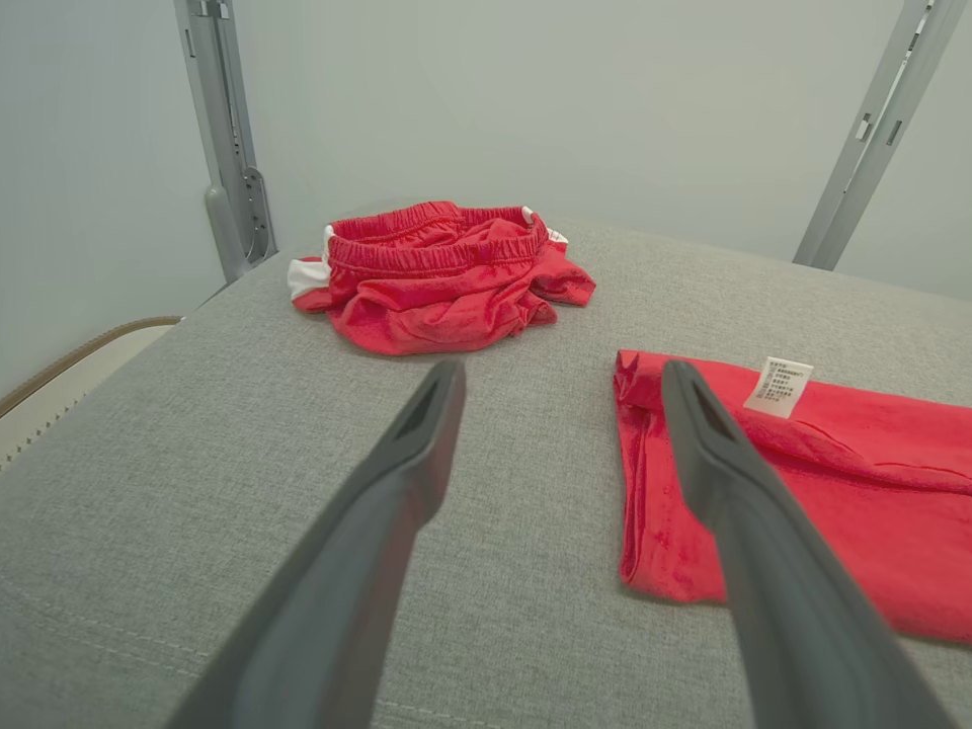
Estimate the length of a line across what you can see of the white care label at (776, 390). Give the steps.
Real size ≈ 2.9 cm
Opposite edges: (766, 412), (791, 362)
Apparent size = sqrt((791 - 766)^2 + (412 - 362)^2) = 56 px
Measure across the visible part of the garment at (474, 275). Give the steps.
Real size ≈ 20.3 cm
Opposite edges: (288, 286), (580, 269)
Apparent size = sqrt((580 - 288)^2 + (286 - 269)^2) = 292 px
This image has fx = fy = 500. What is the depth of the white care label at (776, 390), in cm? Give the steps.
Distance = focal length * real size / apparent size = 500 * 2.9 / 56 = 25.9 cm
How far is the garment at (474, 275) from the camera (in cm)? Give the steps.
Distance = focal length * real size / apparent size = 500 * 20.3 / 292 = 34.8 cm
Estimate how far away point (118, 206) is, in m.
0.603
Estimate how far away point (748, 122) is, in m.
0.744
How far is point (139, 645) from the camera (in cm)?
19.3
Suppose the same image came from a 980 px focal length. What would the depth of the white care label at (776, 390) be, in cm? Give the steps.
Distance = focal length * real size / apparent size = 980 * 2.9 / 56 = 50.8 cm
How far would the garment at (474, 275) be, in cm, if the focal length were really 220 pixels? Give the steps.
Distance = focal length * real size / apparent size = 220 * 20.3 / 292 = 15.3 cm
